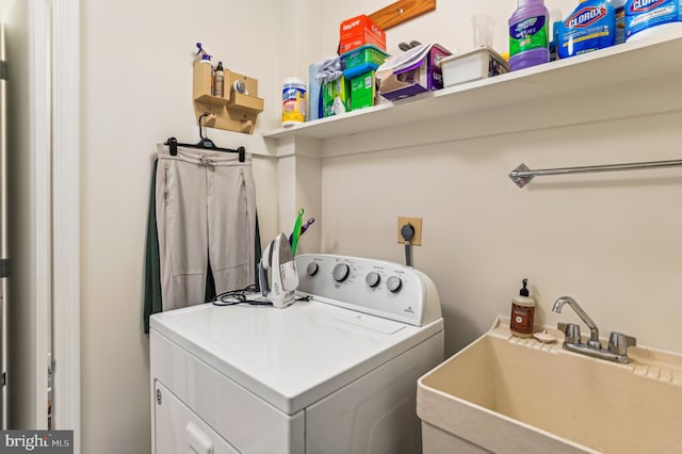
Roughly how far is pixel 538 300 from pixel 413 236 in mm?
467

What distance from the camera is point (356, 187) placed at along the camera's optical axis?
1.54 metres

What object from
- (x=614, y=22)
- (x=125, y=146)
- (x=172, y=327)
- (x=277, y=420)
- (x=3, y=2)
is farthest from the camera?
(x=3, y=2)

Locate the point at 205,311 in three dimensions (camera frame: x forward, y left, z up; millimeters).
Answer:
(1178, 467, -291)

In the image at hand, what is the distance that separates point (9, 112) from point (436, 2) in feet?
6.26

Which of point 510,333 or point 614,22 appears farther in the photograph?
point 510,333

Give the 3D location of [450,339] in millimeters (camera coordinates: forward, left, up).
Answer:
(1249, -398, -410)

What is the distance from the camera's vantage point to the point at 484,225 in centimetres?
116

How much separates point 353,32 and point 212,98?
0.60m

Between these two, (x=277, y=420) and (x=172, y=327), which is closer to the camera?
(x=277, y=420)

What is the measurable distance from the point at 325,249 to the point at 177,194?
0.71 meters

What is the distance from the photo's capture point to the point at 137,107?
1.23 m

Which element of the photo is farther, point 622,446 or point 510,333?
point 510,333

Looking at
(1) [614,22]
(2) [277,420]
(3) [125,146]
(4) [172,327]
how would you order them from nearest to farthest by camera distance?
(2) [277,420]
(1) [614,22]
(4) [172,327]
(3) [125,146]

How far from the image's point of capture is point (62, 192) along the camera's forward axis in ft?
3.53

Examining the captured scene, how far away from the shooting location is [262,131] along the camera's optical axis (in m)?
1.61

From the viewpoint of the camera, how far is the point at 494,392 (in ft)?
3.41

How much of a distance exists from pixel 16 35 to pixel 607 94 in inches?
83.8

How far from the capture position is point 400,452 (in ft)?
3.07

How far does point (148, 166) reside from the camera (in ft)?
4.14

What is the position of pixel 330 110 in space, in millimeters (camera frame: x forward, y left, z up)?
(1388, 41, 473)

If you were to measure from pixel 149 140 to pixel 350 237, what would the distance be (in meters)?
0.89

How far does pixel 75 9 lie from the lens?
1.07 meters
